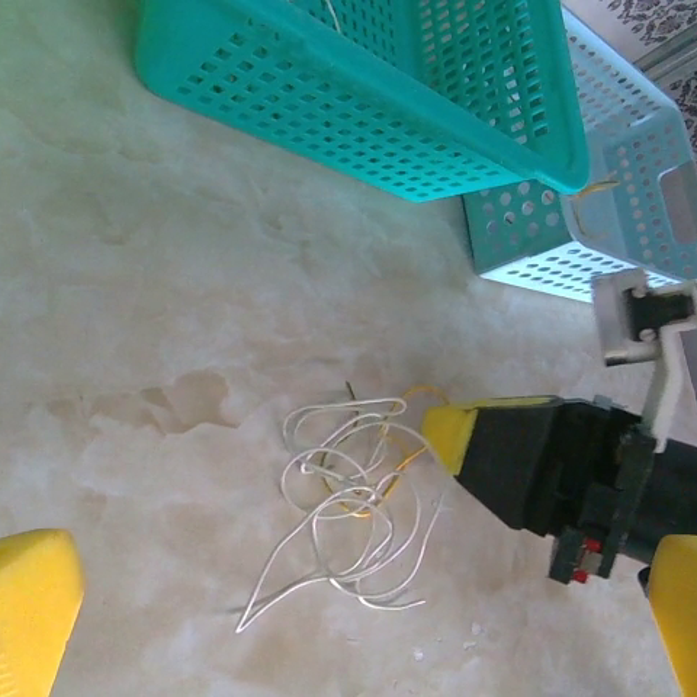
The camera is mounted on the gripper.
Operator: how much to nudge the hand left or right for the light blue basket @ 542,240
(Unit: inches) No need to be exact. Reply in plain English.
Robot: The lateral offset of the light blue basket @ 542,240 from the gripper fingertips is 4 in right.
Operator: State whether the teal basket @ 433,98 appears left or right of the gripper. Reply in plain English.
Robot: Compared with the jaws, the teal basket @ 433,98 is off to the right.
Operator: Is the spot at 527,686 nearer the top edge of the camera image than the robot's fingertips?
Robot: No.
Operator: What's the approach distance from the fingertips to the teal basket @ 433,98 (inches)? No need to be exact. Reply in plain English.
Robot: The approach-axis offset between the TCP and the teal basket @ 433,98 is 8 in.
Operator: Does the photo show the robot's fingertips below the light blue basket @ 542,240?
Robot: Yes.
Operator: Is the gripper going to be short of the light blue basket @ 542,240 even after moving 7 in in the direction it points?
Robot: yes
